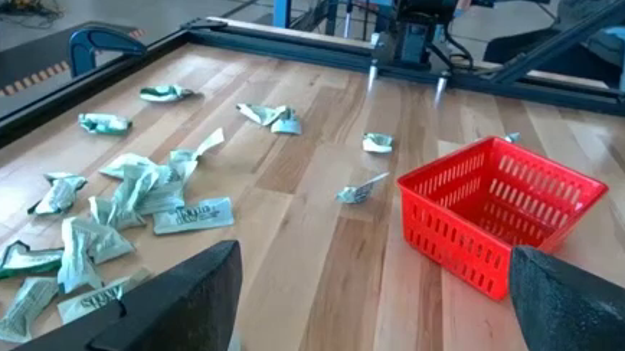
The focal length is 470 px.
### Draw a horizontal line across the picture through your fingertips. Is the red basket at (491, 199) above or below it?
above

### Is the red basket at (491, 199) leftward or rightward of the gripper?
right

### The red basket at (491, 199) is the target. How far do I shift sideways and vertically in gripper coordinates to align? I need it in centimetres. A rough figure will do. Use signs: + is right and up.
(14, -11)

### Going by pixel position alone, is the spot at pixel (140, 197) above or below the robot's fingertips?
above

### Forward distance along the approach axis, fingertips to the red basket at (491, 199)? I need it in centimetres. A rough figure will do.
33

